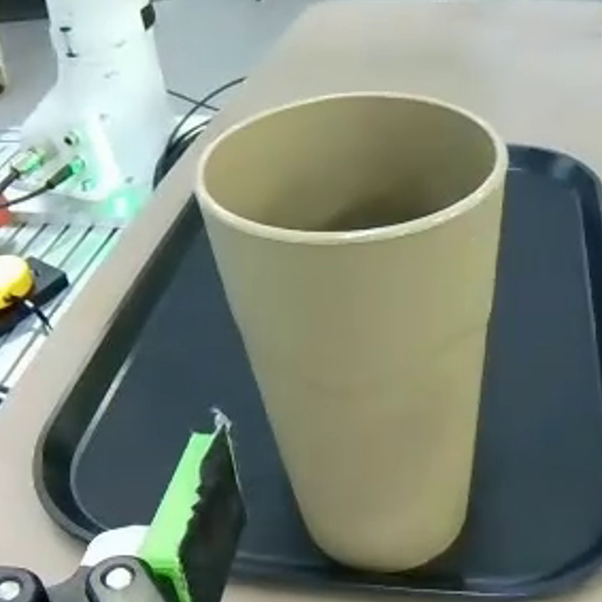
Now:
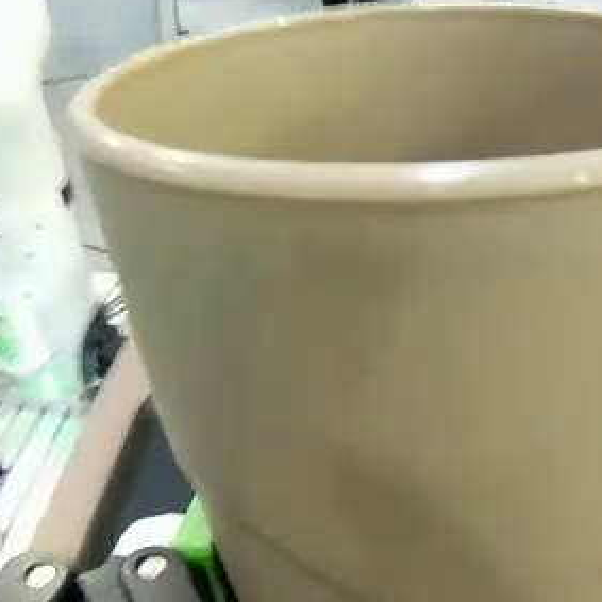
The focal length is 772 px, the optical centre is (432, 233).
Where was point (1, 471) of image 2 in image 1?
[63, 284]
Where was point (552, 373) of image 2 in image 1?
out of view
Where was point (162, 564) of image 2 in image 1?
on the gripper
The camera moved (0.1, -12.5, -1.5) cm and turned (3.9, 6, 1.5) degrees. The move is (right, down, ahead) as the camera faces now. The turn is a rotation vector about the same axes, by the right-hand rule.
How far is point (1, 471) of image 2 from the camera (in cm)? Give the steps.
Match in image 1: (63, 284)
Lens distortion: too large to triangulate
Depth by eye ≈ 62.9 cm
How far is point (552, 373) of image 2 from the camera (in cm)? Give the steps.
Match in image 1: out of view, so can't triangulate
Depth by eye ≈ 6.5 cm
